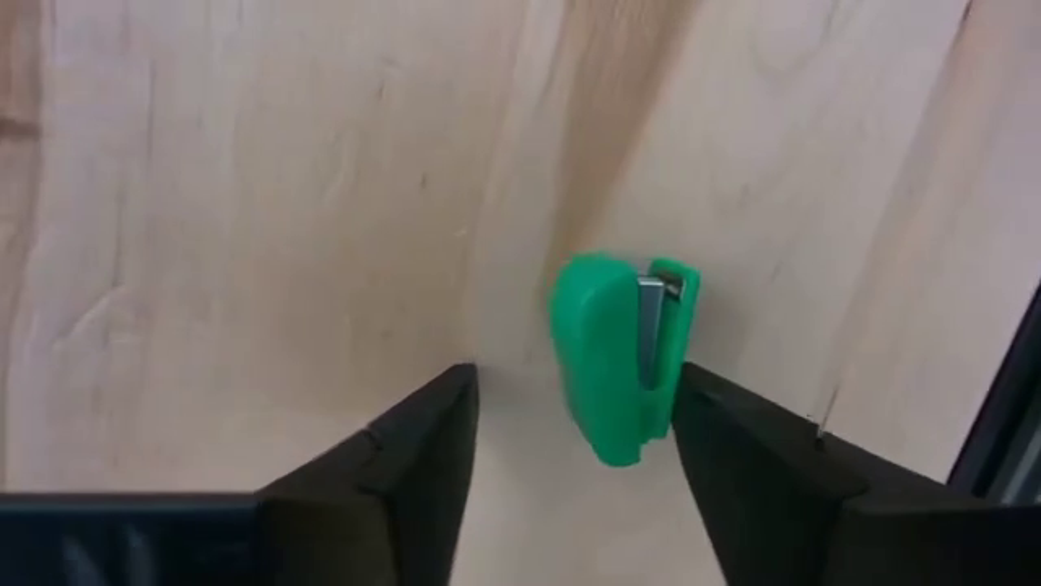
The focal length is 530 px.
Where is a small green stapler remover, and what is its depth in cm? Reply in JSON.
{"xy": [620, 354], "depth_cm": 8.6}
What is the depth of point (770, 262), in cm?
10.6
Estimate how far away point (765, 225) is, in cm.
10.3
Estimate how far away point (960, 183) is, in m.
0.11
